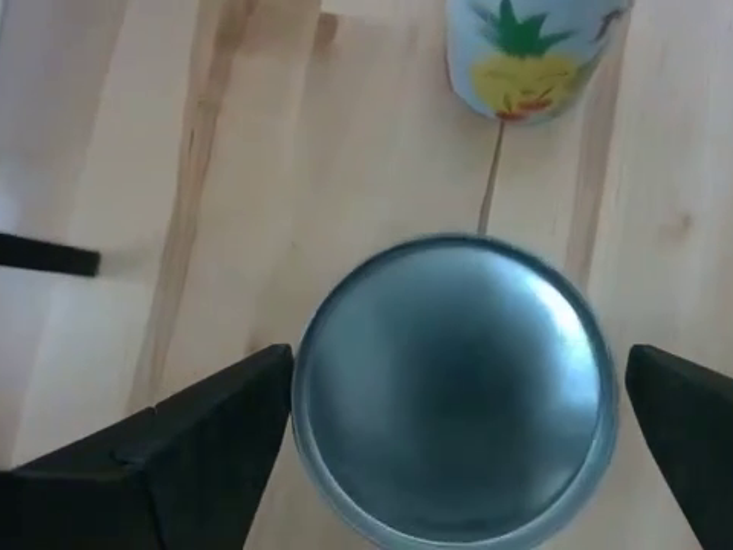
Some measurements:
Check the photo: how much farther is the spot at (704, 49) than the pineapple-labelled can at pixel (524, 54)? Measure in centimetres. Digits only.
4.7
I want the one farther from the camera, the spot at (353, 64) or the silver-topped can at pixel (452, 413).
spot at (353, 64)
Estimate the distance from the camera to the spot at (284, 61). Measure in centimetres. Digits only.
21.9
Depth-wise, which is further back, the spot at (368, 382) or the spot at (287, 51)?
spot at (287, 51)
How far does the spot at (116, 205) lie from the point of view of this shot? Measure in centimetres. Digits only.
22.3
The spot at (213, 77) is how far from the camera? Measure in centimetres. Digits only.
22.3
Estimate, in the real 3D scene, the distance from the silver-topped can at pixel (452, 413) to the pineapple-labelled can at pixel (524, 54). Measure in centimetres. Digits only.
10.9
